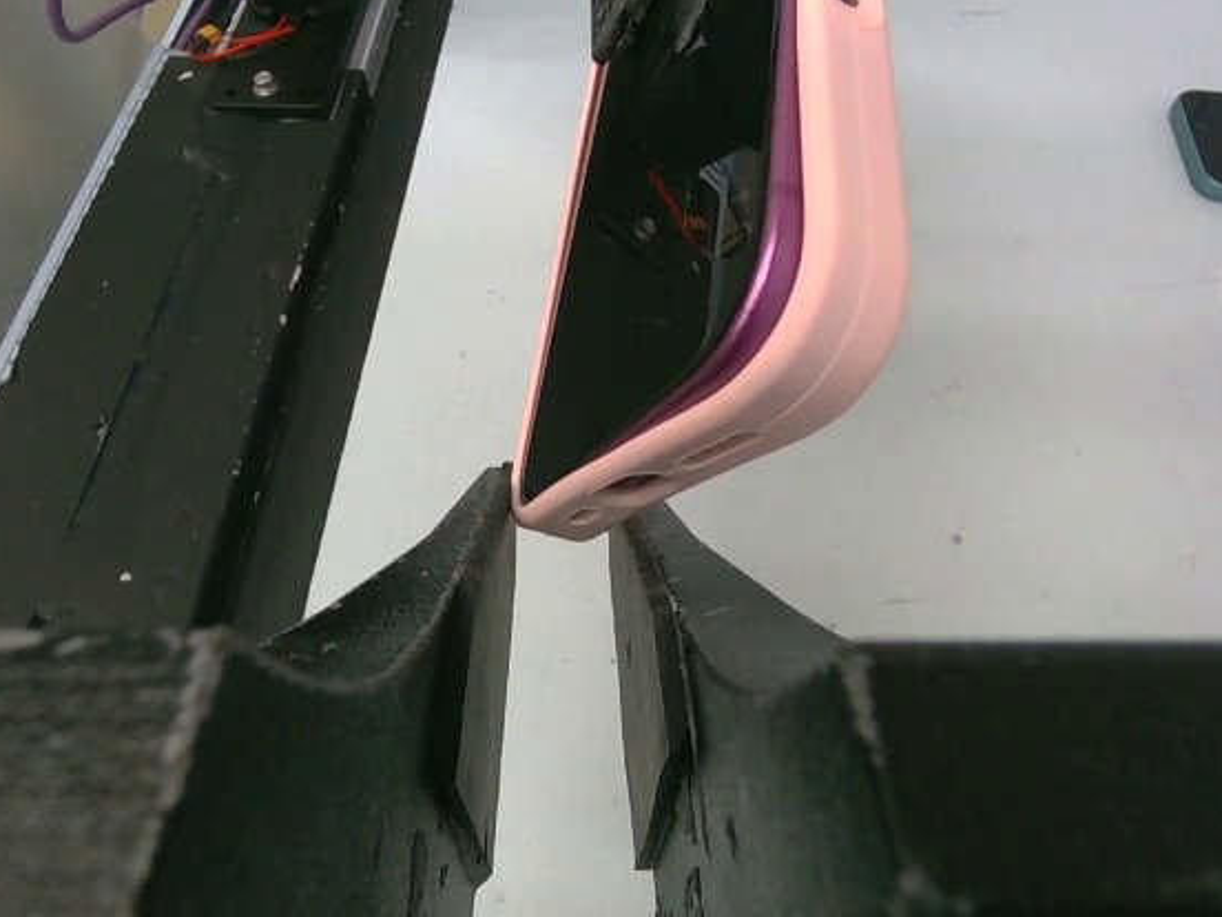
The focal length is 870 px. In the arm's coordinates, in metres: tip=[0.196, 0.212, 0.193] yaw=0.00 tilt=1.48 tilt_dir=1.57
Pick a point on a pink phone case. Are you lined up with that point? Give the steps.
Pink phone case: at (826, 351)
Going straight down, the gripper lands at: (560, 488)
Error right in the image ≈ 0.025 m
Error up in the image ≈ -0.023 m, after correcting for the viewing angle (in raw pixels, the point is above the landing spot)
Image right, in the arm's axes = (cos(yaw), sin(yaw)) = (cos(0.00), sin(0.00)) = (1.000, 0.000)
Image up, in the arm's axes = (-sin(yaw), cos(yaw)) = (0.000, 1.000)
Move = error right × image right + error up × image up = 0.025 × (1.000, 0.000) + (-0.023) × (0.000, 1.000) = (0.025, -0.023) m
Goal = tip + move = (0.196, 0.212) + (0.025, -0.023) = (0.221, 0.189) m
Distance to move = √(0.025² + (-0.023)²) = 0.034 m
Lined up (within 0.02 m)? 0.034 ≥ 0.02, so no
